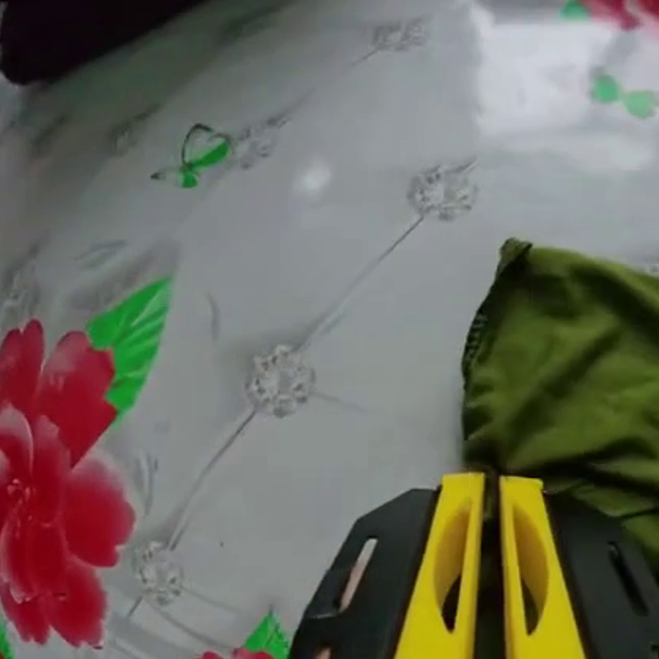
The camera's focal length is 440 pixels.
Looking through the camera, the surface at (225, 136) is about 27.4 centimetres away.
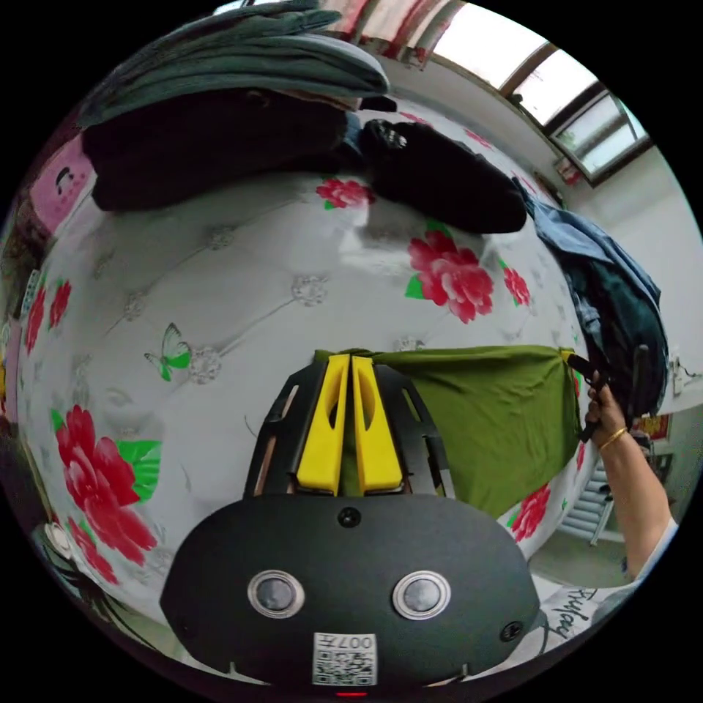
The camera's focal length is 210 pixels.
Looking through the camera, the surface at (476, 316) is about 23.3 centimetres away.
